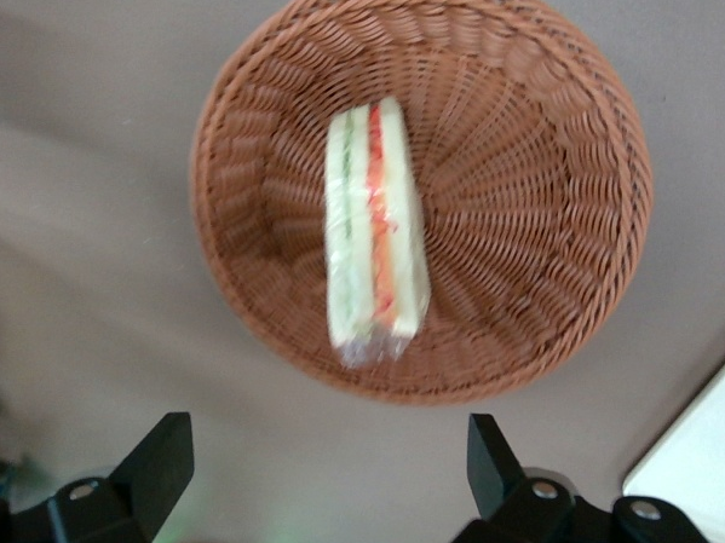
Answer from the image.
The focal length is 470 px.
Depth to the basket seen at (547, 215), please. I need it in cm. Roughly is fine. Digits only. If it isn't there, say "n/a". 33
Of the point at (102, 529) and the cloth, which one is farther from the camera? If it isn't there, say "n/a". n/a
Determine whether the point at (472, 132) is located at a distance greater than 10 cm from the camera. Yep
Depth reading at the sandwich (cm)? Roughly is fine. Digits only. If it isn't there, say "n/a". 27
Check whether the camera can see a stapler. Nope
